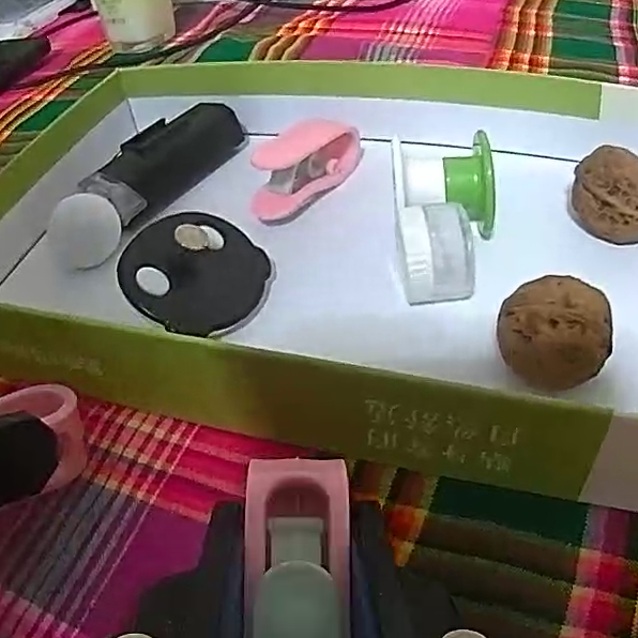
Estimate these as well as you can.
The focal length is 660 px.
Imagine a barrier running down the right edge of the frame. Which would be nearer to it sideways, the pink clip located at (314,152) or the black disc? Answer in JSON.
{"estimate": "the pink clip"}
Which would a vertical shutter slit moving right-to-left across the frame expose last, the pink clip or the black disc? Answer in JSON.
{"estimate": "the black disc"}
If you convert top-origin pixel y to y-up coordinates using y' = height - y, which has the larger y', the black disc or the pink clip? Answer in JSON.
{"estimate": "the pink clip"}
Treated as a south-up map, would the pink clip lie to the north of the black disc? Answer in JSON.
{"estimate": "no"}
